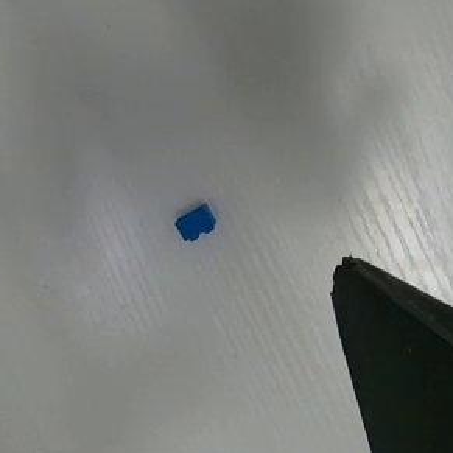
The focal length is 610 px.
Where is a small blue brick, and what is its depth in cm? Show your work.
Location: (200, 221)
Edges: (179, 233), (212, 214)
Size in pixels = √((212 - 179)² + (233 - 214)²) = 38 px
True size ≈ 1.7 cm
Distance = focal length × true size / size in pixels = 610 × 1.7 / 38 = 27.3 cm
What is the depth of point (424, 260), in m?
0.262
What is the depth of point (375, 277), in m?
0.124
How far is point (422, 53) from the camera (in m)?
0.246
